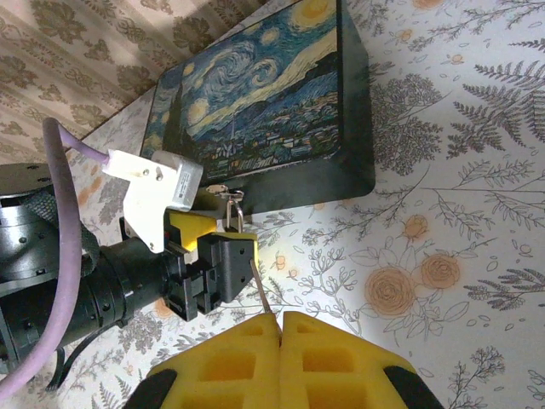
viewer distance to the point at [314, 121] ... 25.4 centimetres.
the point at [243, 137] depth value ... 29.1 centimetres.
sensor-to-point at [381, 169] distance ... 30.4 centimetres.
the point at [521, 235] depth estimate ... 23.0 centimetres.
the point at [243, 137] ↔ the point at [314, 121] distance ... 6.9 centimetres.
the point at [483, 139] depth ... 26.5 centimetres.
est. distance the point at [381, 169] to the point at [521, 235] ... 11.8 centimetres.
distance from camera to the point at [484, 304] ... 22.8 centimetres.
